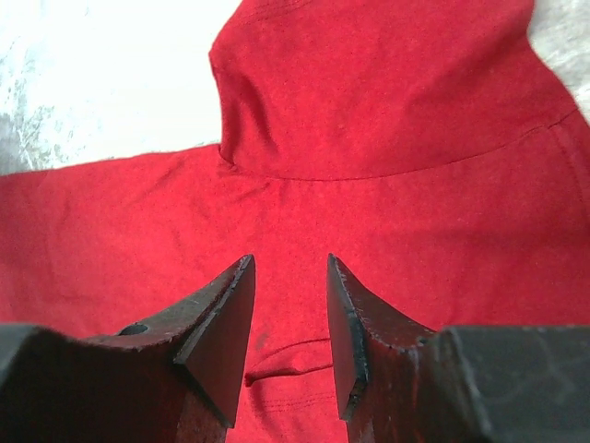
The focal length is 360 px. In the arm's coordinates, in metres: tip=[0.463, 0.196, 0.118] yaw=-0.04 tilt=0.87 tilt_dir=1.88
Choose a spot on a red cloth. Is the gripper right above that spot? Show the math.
Red cloth: pixel (402, 138)
Spot straight below the gripper: (352, 236)
Gap right in the picture: about 0.031 m
Gap up in the picture: about 0.062 m
Picture right, in the arm's axes = (cos(yaw), sin(yaw)) = (cos(-0.04), sin(-0.04)) = (0.999, -0.040)
Picture up, in the arm's axes = (-sin(yaw), cos(yaw)) = (0.040, 0.999)
Move = gap right * picture right + gap up * picture up = 0.031 * (0.999, -0.040) + 0.062 * (0.040, 0.999) = (0.033, 0.061) m
Goal = tip + move = (0.463, 0.196) + (0.033, 0.061) = (0.496, 0.257) m
Distance to move = sqrt(0.033^2 + 0.061^2) = 0.069 m
Lined up (within 0.02 m)? 0.069 >= 0.02, so no
